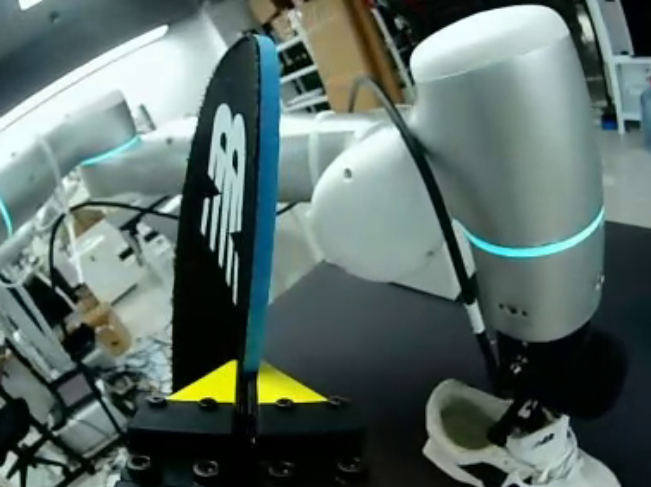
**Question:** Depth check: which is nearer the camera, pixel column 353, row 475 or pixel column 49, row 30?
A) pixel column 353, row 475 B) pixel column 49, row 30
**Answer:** A

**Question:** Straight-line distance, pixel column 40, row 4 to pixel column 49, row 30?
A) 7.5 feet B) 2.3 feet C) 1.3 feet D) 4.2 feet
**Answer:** B

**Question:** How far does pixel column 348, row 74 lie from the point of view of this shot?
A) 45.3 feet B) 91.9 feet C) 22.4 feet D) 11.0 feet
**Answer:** D

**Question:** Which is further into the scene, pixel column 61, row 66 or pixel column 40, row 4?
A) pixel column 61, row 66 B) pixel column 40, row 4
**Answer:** A

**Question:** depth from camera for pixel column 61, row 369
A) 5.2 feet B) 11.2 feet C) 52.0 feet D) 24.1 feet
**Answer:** A

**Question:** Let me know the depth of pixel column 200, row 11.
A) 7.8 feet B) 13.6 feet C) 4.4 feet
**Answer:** B

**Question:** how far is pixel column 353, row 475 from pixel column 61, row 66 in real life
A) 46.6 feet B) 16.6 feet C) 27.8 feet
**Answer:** B

